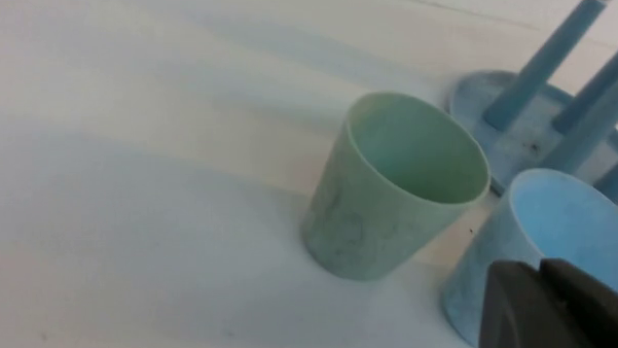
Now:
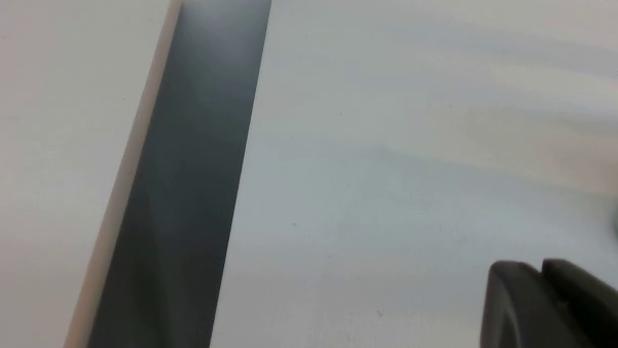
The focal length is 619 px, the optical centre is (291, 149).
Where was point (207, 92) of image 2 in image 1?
out of view
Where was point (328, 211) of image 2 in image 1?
[0, 218]
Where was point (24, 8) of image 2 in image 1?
out of view
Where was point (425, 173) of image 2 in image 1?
[123, 172]
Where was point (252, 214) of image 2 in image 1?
out of view
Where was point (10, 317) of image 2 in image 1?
out of view
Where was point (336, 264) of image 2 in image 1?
[0, 284]
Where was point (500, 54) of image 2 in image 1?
[224, 39]
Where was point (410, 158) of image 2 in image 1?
[110, 153]
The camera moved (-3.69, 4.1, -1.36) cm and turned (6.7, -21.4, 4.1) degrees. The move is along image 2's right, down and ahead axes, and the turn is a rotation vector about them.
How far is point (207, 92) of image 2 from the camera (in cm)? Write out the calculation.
Match in image 1: out of view, so can't triangulate
Estimated depth ~ 63.8 cm
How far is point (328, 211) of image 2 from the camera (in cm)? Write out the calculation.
Match in image 1: (0, 218)
Lens distortion: small
With the camera's turn undone = (0, 218) rotated by (-6.7, 21.4, -4.1) degrees = (255, 295)
Disparity in y = 295 - 211 = 84 px
Pixels from centre = 295 - 149 = 146 px
Depth = (focal length * move down - pixels from centre * move ahead) / disparity = (619 * 4.1 - 146 * (-1.36)) / 84 = (2537.9 - (-198.56)) / 84 = 2736.46 / 84 = 32.6 cm
